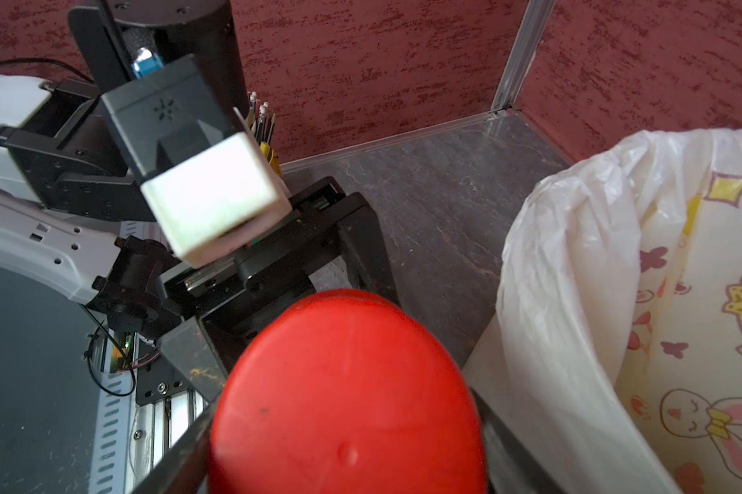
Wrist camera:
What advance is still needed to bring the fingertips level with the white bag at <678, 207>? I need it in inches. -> Estimated 5.4 inches.
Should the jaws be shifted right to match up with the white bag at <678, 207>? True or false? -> True
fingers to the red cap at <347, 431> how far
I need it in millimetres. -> That's about 28 millimetres.
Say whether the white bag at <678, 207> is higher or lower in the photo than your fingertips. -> In the photo, the white bag at <678, 207> appears higher than the fingertips.
